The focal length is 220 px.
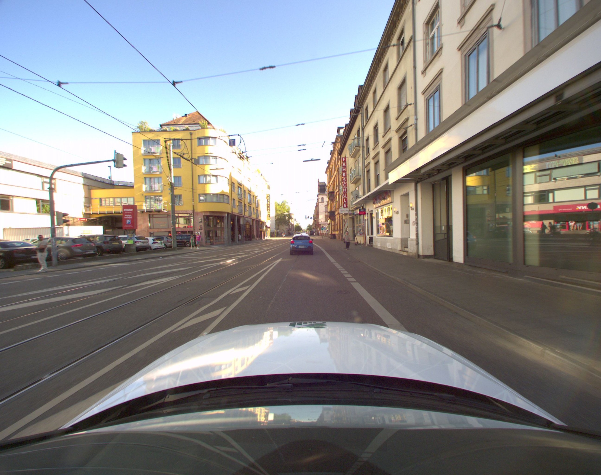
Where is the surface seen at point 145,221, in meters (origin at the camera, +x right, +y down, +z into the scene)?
(-23.54, -2.20, 33.17)

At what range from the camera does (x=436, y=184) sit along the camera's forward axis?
1076 cm

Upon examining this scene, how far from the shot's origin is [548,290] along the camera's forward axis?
476cm

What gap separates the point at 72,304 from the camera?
203 inches

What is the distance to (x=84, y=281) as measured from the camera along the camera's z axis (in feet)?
26.4

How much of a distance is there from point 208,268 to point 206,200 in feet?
83.9

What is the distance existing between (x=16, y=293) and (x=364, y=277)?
1046 cm

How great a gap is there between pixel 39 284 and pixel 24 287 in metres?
0.35

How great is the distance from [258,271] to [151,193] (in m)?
32.7

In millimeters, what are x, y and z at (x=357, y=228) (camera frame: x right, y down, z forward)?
(6079, -846, 25818)

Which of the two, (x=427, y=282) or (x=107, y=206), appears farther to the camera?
(x=107, y=206)

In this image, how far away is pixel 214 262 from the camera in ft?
40.5

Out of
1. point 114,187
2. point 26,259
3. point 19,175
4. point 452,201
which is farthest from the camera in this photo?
point 114,187

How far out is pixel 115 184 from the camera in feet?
127

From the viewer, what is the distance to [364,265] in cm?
1065

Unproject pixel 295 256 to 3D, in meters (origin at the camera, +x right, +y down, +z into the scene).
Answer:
(-0.59, 1.31, 14.96)

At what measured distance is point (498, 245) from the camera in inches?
757

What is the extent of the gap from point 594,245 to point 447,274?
2.95m

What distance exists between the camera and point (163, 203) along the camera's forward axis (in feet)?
108

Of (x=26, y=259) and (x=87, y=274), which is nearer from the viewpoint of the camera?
(x=87, y=274)

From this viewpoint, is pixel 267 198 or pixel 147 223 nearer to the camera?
pixel 147 223

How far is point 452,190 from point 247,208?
42393mm

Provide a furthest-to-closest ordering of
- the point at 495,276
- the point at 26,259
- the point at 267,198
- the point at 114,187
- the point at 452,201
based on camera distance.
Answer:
the point at 267,198, the point at 114,187, the point at 26,259, the point at 452,201, the point at 495,276
